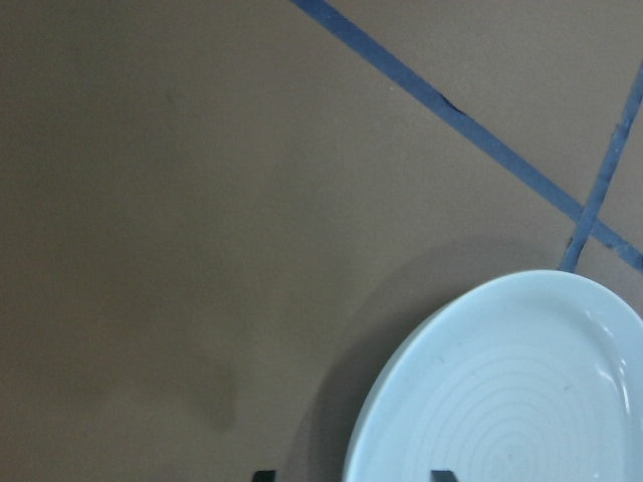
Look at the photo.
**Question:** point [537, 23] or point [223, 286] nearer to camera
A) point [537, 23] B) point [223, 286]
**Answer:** B) point [223, 286]

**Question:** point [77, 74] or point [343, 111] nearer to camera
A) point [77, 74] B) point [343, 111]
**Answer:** A) point [77, 74]

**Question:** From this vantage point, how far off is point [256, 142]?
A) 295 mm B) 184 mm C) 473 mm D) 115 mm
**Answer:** B) 184 mm

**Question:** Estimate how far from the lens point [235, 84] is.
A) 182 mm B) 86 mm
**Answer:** A) 182 mm

